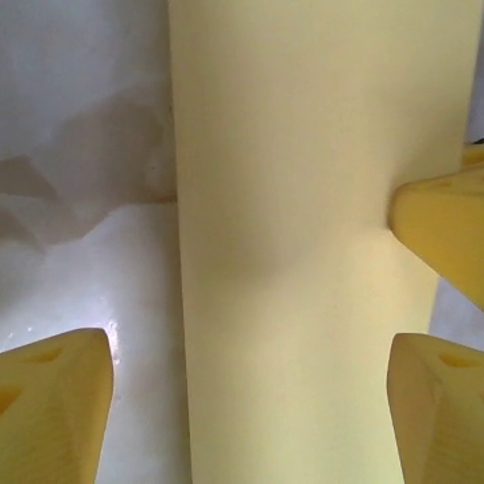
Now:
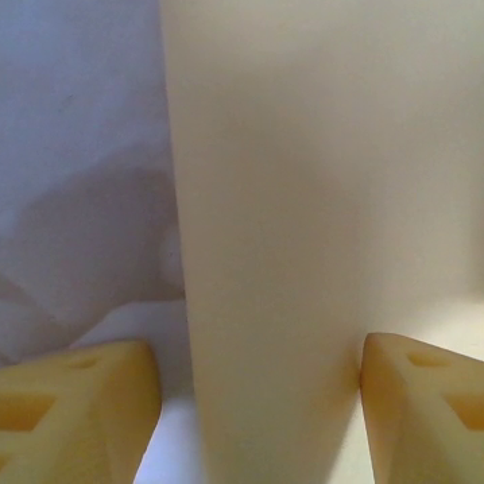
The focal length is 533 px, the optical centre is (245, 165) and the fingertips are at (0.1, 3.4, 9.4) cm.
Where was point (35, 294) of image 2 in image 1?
[63, 193]
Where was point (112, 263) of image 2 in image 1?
[116, 173]
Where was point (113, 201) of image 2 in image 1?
[119, 126]
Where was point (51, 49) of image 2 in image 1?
[87, 12]
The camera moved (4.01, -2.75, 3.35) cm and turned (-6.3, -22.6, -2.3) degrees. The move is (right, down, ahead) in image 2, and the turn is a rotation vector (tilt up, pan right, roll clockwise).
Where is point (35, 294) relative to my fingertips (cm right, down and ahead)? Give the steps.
Same point in image 1: (63, 193)
Lens distortion: small
Without the rotation = (63, 193) rotated by (6.3, 22.6, 2.3) degrees = (280, 131)
Shift in x = 280 - 35 = 245 px
Pixels from centre = 280 - 245 = 35 px
Depth = (focal length * move right - pixels from centre * move ahead) / shift = (533 * 4.01 - 35 * 3.35) / 245 = (2137.33 - 117.25) / 245 = 2020.08 / 245 = 8.2 cm
Right of the camera = (x - centre x) * depth / focal length = (35 - 245) * 8.2 / 533 = -3.2 cm
Down from the camera = (y - centre y) * depth / focal length = (294 - 165) * 8.2 / 533 = 2.0 cm
From the fingertips = (right, down, depth) - fingertips = (-3.2, 2.0, 8.2) - (0.1, 3.4, 9.4) = (-3.3, -1.4, -1.2) cm
Would the fingertips close on that exact spot? maybe
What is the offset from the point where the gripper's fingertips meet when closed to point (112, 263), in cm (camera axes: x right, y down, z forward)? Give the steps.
Same point in image 1: (116, 173)
Lens distortion: small
Without the rotation = (116, 173) rotated by (6.3, 22.6, 2.3) degrees = (330, 113)
Shift in x = 330 - 112 = 218 px
Pixels from centre = 330 - 245 = 85 px
Depth = (focal length * move right - pixels from centre * move ahead) / shift = (533 * 4.01 - 85 * 3.35) / 218 = (2137.33 - 284.75) / 218 = 1852.58 / 218 = 8.5 cm
Right of the camera = (x - centre x) * depth / focal length = (112 - 245) * 8.5 / 533 = -2.1 cm
Down from the camera = (y - centre y) * depth / focal length = (263 - 165) * 8.5 / 533 = 1.6 cm
From the fingertips = (right, down, depth) - fingertips = (-2.1, 1.6, 8.5) - (0.1, 3.4, 9.4) = (-2.2, -1.8, -0.9) cm
Would the fingertips close on that exact spot? no
